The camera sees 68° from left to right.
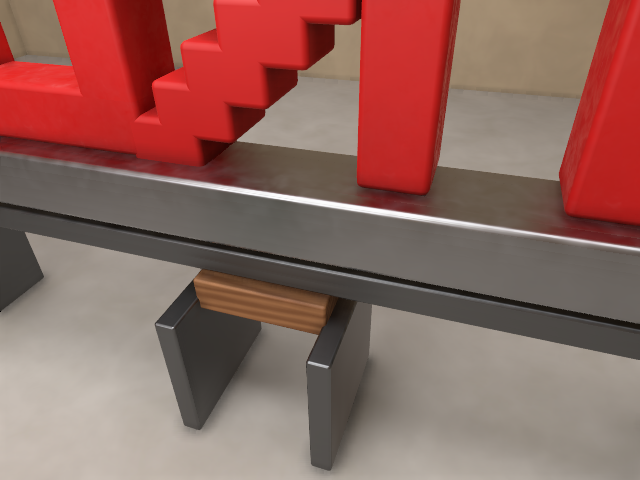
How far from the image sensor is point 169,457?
1.335 m

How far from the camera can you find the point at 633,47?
699 millimetres

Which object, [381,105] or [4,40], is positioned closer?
[381,105]

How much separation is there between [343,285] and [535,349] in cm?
90.0

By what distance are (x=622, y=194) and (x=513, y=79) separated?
342.9 cm

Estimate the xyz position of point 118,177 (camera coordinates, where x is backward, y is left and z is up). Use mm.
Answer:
(-1082, 457, 142)

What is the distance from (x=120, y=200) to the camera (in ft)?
3.676

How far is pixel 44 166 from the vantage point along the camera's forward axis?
114.0 cm

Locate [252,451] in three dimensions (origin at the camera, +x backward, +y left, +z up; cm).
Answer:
(-134.6, 19.0, -59.7)

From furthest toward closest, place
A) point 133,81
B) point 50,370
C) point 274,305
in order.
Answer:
point 50,370 → point 274,305 → point 133,81

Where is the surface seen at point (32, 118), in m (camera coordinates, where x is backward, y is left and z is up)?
(-1.164, 0.701, 0.296)

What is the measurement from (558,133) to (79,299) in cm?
302.2

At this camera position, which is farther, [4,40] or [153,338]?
[153,338]

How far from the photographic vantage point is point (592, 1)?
3.408 m

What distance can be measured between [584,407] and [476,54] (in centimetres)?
314.9

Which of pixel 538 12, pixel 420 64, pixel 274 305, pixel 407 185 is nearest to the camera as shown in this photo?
pixel 420 64

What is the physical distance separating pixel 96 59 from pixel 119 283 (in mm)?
1168

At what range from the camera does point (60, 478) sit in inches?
50.81

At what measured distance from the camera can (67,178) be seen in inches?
44.78

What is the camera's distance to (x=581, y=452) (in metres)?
1.328

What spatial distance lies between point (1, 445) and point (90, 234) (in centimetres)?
67.2

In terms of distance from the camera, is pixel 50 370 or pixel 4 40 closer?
pixel 4 40

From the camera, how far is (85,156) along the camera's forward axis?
113.7cm
